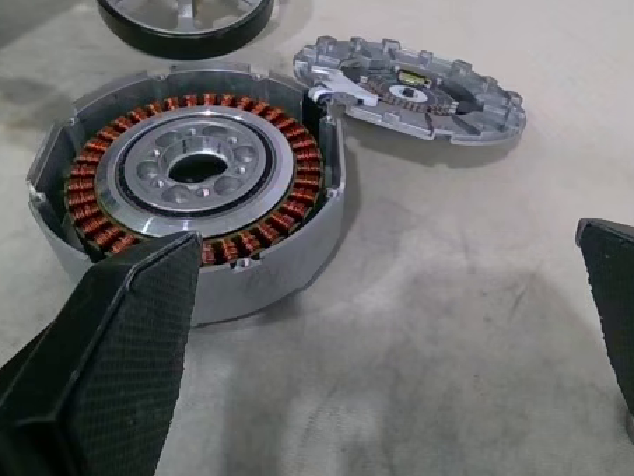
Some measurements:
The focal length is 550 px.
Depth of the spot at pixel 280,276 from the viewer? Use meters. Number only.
0.153
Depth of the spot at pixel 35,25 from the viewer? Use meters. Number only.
0.236
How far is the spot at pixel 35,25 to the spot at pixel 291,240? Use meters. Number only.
0.172
